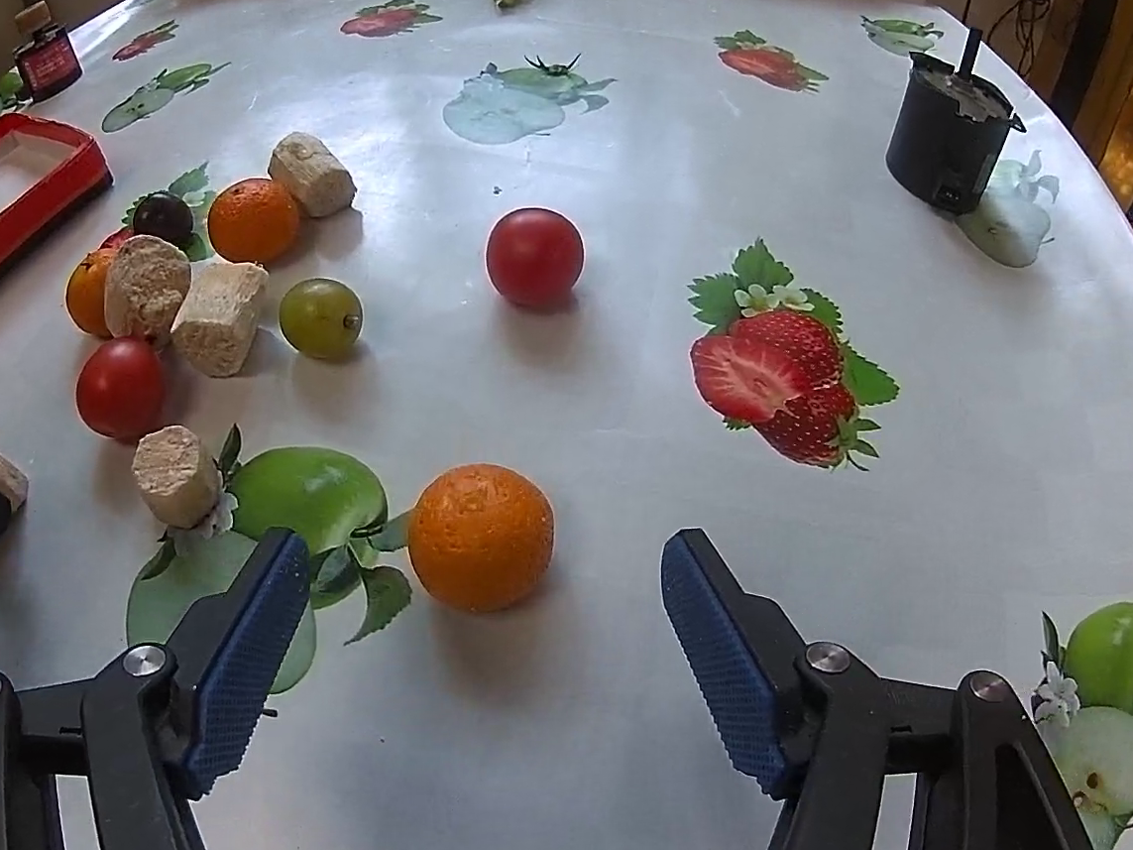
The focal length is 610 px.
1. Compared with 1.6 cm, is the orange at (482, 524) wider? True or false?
True
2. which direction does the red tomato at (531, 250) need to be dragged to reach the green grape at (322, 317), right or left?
left
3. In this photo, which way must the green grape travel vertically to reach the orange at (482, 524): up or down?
down
